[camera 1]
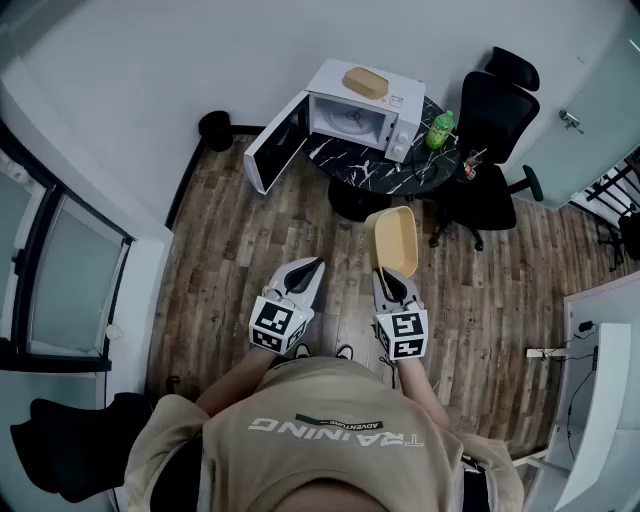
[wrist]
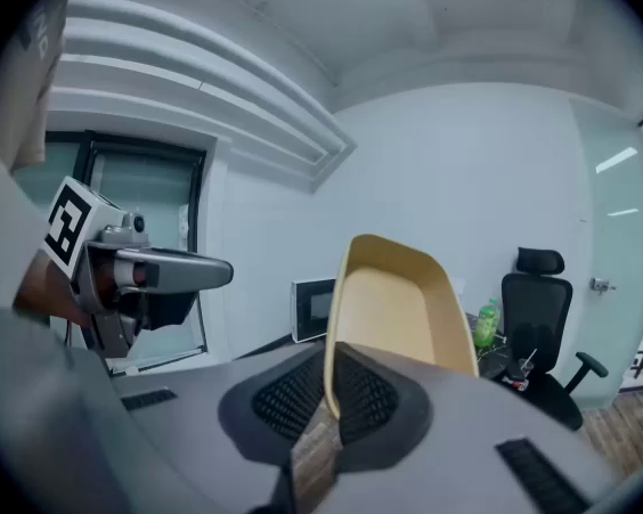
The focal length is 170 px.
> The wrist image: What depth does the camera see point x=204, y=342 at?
126.3 cm
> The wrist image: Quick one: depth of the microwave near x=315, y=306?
66.9 cm
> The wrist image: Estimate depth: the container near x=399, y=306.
15.9 cm
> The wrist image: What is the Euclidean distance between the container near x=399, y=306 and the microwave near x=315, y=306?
54.1 cm
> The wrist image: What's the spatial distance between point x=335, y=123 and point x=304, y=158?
54.6 cm
